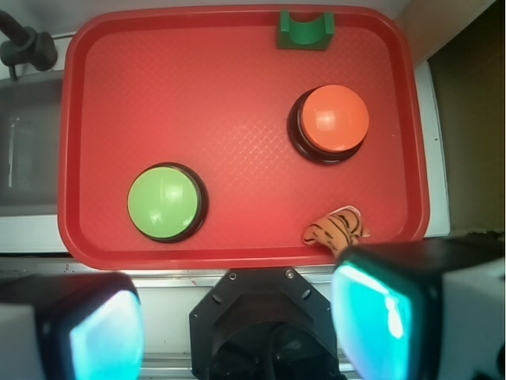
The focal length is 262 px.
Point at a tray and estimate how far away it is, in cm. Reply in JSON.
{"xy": [229, 103], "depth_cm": 29.7}
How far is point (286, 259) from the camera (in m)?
0.272
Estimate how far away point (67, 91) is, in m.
0.283
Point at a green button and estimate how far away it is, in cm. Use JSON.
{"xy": [163, 203], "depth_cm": 25.4}
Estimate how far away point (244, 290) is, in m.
0.266
